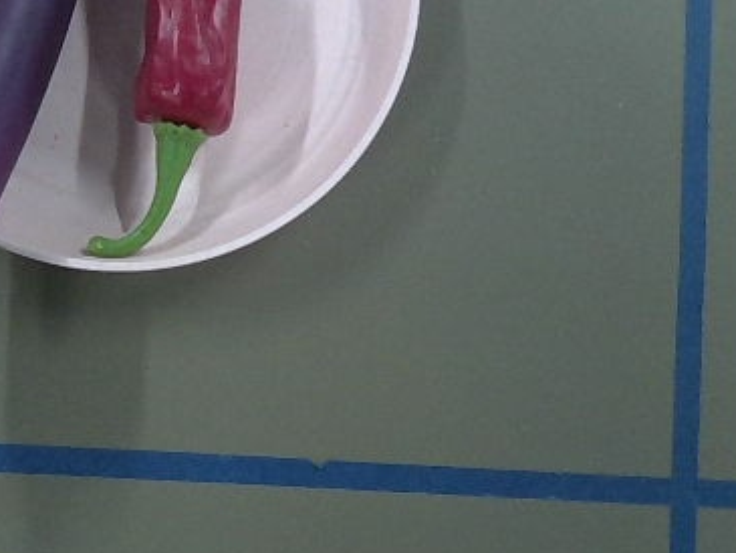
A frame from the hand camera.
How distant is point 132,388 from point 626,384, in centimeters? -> 17.9
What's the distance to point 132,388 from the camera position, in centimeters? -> 32.6
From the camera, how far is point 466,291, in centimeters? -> 34.5
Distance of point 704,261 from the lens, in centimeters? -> 35.9
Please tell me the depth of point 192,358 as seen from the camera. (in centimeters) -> 32.9
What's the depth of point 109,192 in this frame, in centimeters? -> 32.1
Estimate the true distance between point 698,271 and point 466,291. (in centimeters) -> 8.7
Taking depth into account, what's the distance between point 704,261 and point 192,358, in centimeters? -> 19.2
